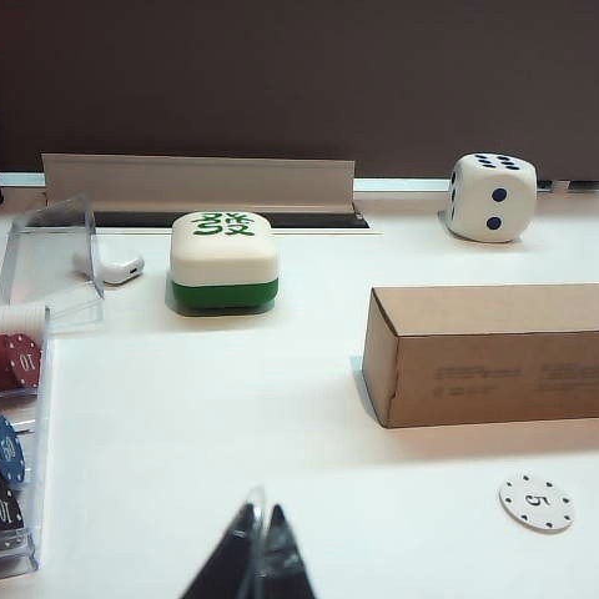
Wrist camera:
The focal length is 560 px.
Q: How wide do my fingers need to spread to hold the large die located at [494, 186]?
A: 0.091 metres
